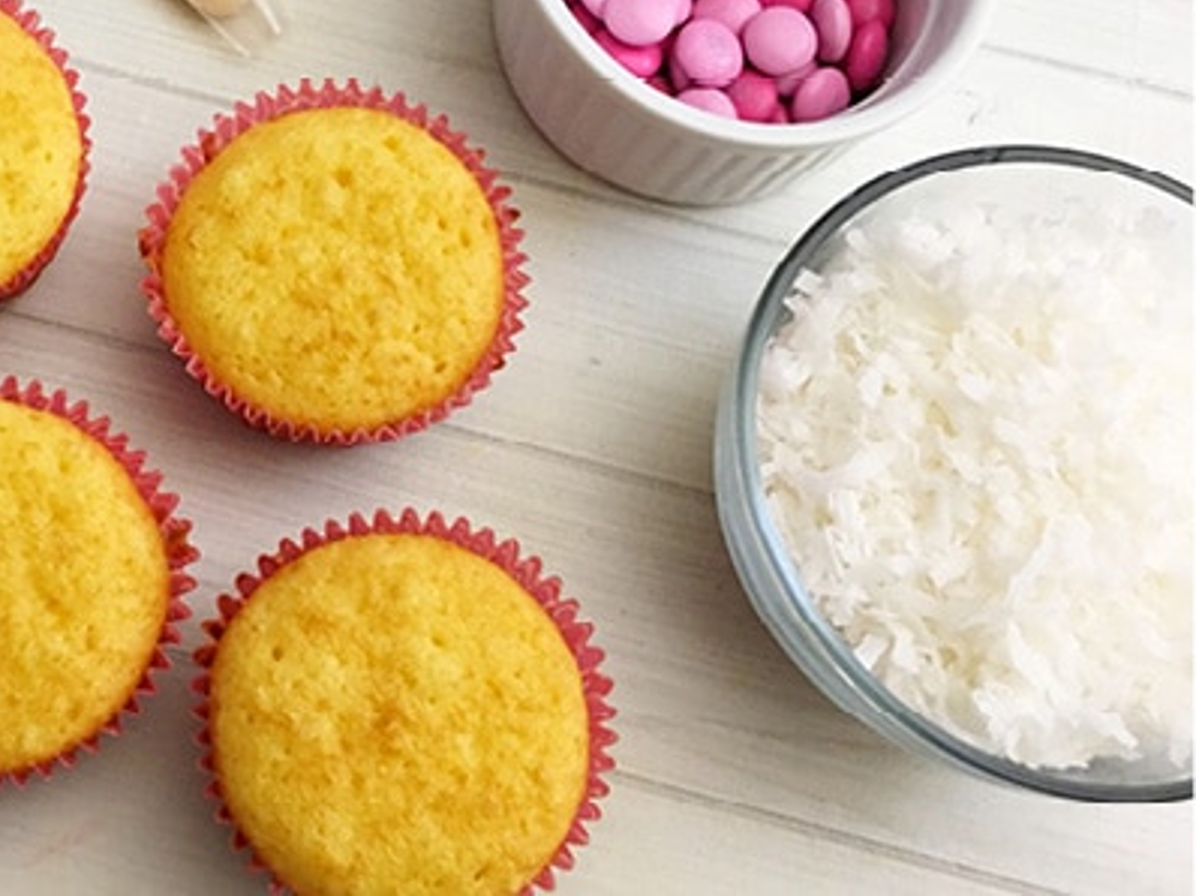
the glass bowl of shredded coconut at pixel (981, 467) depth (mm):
467
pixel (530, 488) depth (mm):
507
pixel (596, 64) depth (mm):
493
